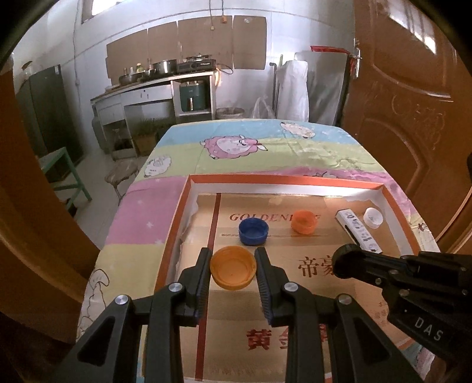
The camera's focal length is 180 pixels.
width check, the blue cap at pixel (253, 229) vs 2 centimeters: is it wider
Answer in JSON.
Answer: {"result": true}
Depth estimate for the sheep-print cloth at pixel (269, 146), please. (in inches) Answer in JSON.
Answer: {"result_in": 13.7}
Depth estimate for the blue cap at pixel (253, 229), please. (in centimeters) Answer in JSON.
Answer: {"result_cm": 18.5}
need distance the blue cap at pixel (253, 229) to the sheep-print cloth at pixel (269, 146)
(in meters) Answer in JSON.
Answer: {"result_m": 0.223}
